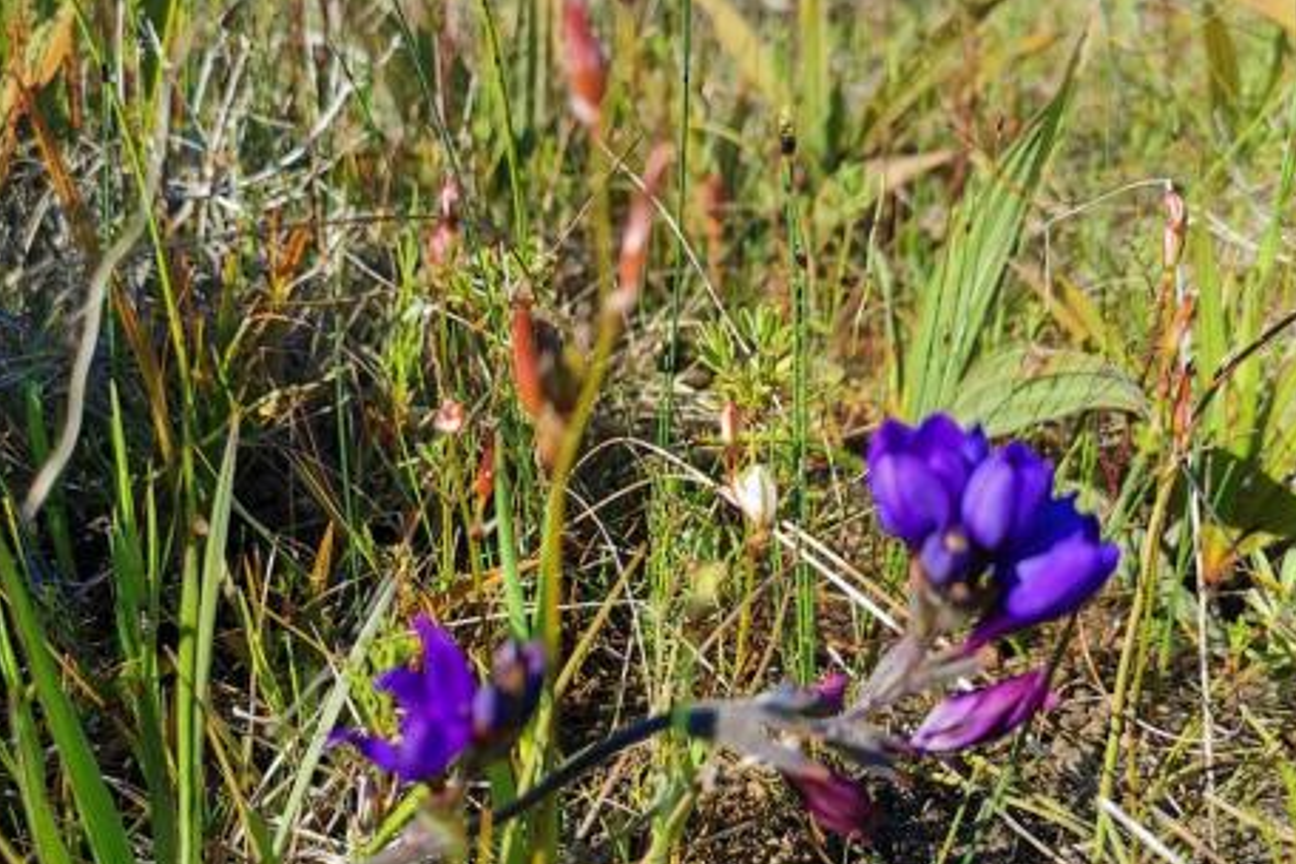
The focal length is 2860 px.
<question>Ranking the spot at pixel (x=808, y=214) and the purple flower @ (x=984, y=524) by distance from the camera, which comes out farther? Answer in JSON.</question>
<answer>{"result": "spot at pixel (x=808, y=214)"}</answer>
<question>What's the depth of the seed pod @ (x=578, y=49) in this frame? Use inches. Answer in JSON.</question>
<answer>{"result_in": 11.8}</answer>
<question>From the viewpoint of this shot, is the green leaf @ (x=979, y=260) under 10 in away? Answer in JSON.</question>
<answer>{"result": false}</answer>
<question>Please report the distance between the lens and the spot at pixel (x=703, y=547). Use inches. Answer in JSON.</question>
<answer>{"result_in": 15.6}</answer>
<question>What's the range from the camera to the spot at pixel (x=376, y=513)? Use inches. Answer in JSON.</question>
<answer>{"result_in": 15.7}</answer>
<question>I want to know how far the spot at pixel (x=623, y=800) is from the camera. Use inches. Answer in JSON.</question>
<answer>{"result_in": 14.9}</answer>
